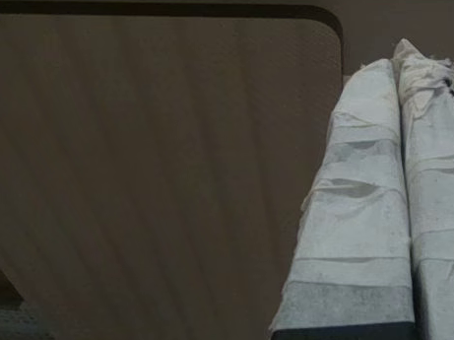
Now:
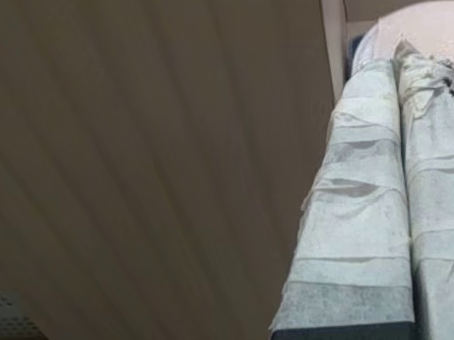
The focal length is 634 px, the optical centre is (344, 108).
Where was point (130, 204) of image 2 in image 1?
[166, 272]
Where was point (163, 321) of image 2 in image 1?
out of view
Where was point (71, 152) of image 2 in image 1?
[125, 232]
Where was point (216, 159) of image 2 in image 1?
[243, 249]
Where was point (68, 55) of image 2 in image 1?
[139, 171]
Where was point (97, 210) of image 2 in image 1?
[137, 273]
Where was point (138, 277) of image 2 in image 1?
[160, 323]
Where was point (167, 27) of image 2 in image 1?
[222, 162]
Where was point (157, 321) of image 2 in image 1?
out of view
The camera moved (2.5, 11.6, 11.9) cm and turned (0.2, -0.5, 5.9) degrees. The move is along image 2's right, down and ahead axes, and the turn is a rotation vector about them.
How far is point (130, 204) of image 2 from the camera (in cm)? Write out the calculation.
Same point in image 1: (166, 272)
Lens distortion: small
Without the rotation = (166, 272) rotated by (-0.2, 0.5, -5.9) degrees = (190, 291)
Parallax in y = 291 - 204 = 87 px
Pixels from centre = 291 - 108 = 183 px
Depth = (focal length × move down - pixels from centre × move ahead) / parallax = (634 × 11.6 - 183 × 11.9) / 87 = (7354.4 - 2177.7) / 87 = 5176.7 / 87 = 59.5 cm
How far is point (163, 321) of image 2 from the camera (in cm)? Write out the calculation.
Same point in image 1: out of view, so can't triangulate
Estimated depth ≈ 75.1 cm
